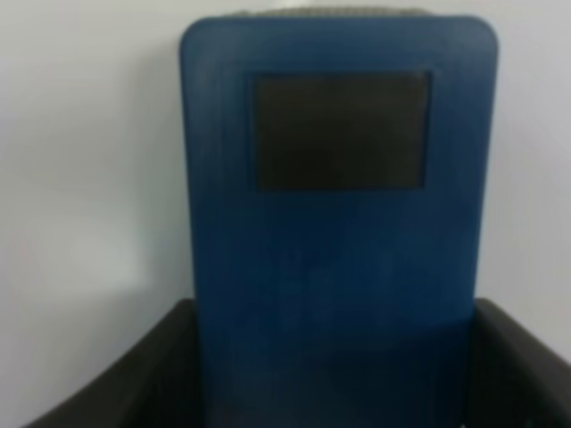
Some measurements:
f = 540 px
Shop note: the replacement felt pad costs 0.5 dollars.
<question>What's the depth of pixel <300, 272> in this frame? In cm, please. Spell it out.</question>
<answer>ten centimetres</answer>
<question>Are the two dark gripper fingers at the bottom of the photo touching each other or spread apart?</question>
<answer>spread apart</answer>
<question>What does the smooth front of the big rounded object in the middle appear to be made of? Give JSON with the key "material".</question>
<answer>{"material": "plastic"}</answer>
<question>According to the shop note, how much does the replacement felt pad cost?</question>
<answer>0.5 dollars</answer>
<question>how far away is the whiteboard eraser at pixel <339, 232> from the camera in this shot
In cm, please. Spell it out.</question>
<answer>ten centimetres</answer>
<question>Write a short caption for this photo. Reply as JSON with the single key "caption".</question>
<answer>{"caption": "A dark blue rounded object with a black rectangle, between two gripper fingers"}</answer>
